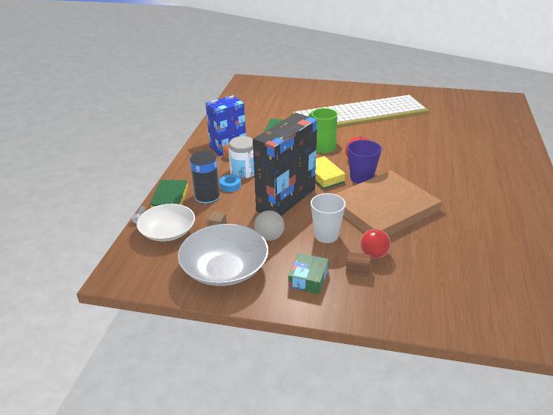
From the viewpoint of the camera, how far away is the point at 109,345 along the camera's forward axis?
1.965 metres

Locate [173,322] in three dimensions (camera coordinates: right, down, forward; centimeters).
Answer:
(-40.1, 44.8, 205.4)

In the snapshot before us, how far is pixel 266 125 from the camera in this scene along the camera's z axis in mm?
1701

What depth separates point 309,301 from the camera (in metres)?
1.066

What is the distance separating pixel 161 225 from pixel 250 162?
299 mm

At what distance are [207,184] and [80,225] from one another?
1490 millimetres

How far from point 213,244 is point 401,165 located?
0.608 meters

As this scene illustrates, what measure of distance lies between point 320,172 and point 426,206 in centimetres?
29.3

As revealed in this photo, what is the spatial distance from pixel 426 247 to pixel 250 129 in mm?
727

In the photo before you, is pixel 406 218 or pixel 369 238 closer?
pixel 369 238

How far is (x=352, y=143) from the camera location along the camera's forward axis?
1408 millimetres

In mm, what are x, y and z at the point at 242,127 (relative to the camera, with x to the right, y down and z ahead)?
(-100, -232, 1536)

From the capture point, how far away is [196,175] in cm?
130.3

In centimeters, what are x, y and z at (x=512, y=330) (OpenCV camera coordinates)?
(44.7, 23.2, 99.7)

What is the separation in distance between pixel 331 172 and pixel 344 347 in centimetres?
81.8

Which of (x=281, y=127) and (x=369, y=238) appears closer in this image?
(x=369, y=238)

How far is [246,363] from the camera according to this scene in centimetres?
188.9

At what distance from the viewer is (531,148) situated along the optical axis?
1552 mm

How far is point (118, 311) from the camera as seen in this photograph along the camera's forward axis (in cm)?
210.5

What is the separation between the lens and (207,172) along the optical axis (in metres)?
1.294
